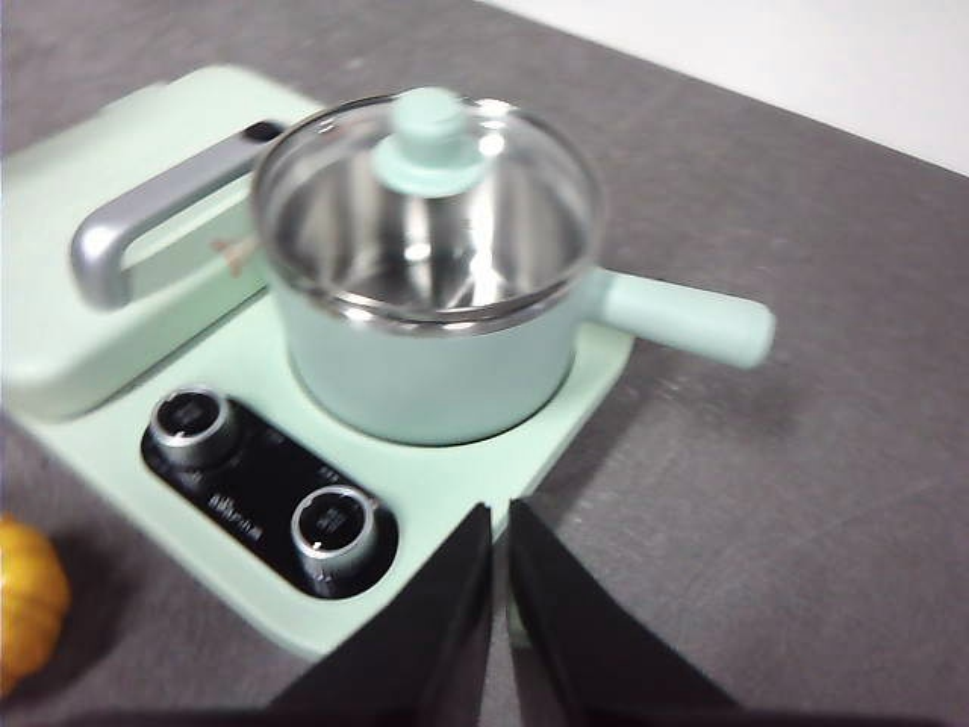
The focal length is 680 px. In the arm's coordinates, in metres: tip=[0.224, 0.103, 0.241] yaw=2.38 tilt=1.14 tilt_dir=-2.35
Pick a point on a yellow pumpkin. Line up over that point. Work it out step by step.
Yellow pumpkin: pixel (35, 591)
Spot straight below the gripper: below the image
Offset right in the image ≈ -0.187 m
Offset up in the image ≈ 0.065 m
Image right, in the arm's axes = (cos(yaw), sin(yaw)) = (cos(2.38), sin(2.38)) = (-0.724, 0.690)
Image up, in the arm's axes = (-sin(yaw), cos(yaw)) = (-0.690, -0.724)
Move = offset right · image right + offset up · image up = -0.187 · (-0.724, 0.690) + 0.065 · (-0.690, -0.724) = (0.091, -0.176) m
Goal = tip + move = (0.224, 0.103) + (0.091, -0.176) = (0.315, -0.073) m
Distance to move = √(0.091² + (-0.176)²) = 0.198 m
Lined up before moving (within 0.02 m)? 0.198 ≥ 0.02, so no
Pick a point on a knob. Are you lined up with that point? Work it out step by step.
Knob: pixel (193, 427)
Spot straight below the gripper: below the image
Offset right in the image ≈ -0.129 m
Offset up in the image ≈ 0.123 m
Image right, in the arm's axes = (cos(yaw), sin(yaw)) = (cos(2.38), sin(2.38)) = (-0.724, 0.690)
Image up, in the arm's axes = (-sin(yaw), cos(yaw)) = (-0.690, -0.724)
Move = offset right · image right + offset up · image up = -0.129 · (-0.724, 0.690) + 0.123 · (-0.690, -0.724) = (0.009, -0.178) m
Goal = tip + move = (0.224, 0.103) + (0.009, -0.178) = (0.233, -0.075) m
Distance to move = √(0.009² + (-0.178)²) = 0.178 m
Lined up (within 0.02 m)? 0.178 ≥ 0.02, so no
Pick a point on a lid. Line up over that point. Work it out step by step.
Lid: pixel (418, 234)
Spot straight below the gripper: below the image
Offset right in the image ≈ -0.037 m
Offset up in the image ≈ 0.223 m
Image right, in the arm's axes = (cos(yaw), sin(yaw)) = (cos(2.38), sin(2.38)) = (-0.724, 0.690)
Image up, in the arm's axes = (-sin(yaw), cos(yaw)) = (-0.690, -0.724)
Move = offset right · image right + offset up · image up = -0.037 · (-0.724, 0.690) + 0.223 · (-0.690, -0.724) = (-0.127, -0.187) m
Goal = tip + move = (0.224, 0.103) + (-0.127, -0.187) = (0.097, -0.084) m
Distance to move = √((-0.127)² + (-0.187)²) = 0.226 m
Lined up before moving (within 0.02 m)? 0.226 ≥ 0.02, so no
